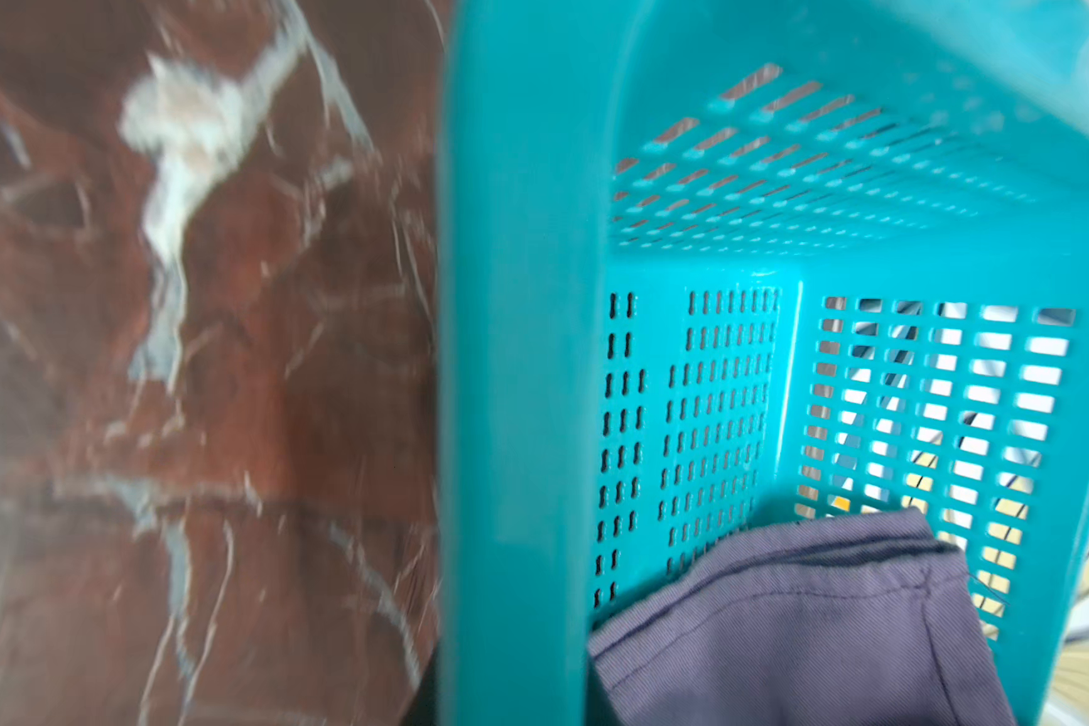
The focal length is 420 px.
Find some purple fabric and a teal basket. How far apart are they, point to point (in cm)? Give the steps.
Purple fabric: pixel (819, 622), depth ≈ 17.9 cm
Teal basket: pixel (794, 331), depth ≈ 22.0 cm
Offset across the image ≈ 11.8 cm
Depth offset = 22.0 − 17.9 = 4.1 cm
Distance = √(offset across the image² + depth offset²) = √(11.8² + 4.1²) = 12.5 cm
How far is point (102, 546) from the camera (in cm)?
9.6
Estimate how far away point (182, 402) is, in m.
0.101
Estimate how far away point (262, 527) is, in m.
0.115
